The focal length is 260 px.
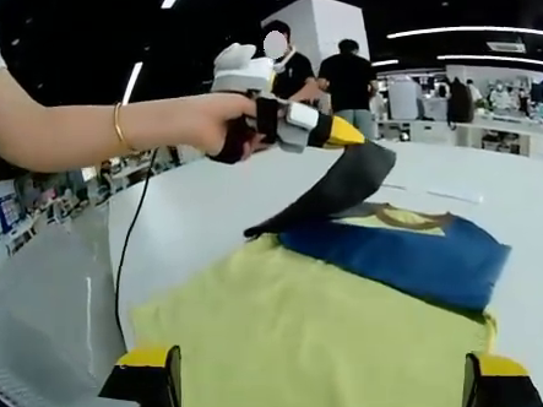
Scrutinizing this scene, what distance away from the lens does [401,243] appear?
30.8cm

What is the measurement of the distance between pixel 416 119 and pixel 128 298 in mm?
2493

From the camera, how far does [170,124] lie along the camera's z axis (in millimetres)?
224

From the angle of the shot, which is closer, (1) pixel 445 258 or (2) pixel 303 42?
(1) pixel 445 258

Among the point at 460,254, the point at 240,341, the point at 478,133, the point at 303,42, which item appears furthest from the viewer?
the point at 478,133

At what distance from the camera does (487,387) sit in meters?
0.048

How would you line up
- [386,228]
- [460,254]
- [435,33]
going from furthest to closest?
[435,33], [386,228], [460,254]

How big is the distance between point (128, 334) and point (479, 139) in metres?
4.927

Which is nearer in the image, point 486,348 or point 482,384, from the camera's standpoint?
point 482,384

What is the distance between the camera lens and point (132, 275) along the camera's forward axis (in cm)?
40.4

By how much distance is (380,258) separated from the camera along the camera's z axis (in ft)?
0.952

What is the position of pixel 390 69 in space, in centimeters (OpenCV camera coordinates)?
(258.9, -323.8, 503.2)

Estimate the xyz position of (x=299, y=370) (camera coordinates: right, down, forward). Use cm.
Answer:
(1.8, 13.4, 17.7)

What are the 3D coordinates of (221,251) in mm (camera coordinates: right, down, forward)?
(-82, 76, 411)

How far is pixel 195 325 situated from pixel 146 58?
4739mm

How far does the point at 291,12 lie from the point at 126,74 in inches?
122.03

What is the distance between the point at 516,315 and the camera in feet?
0.473

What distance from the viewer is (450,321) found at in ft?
0.569

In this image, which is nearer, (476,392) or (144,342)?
(476,392)

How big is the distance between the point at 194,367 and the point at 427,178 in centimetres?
60.8

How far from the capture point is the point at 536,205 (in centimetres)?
30.6

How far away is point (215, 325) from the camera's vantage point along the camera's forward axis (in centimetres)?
25.1

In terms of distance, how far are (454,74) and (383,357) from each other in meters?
6.685
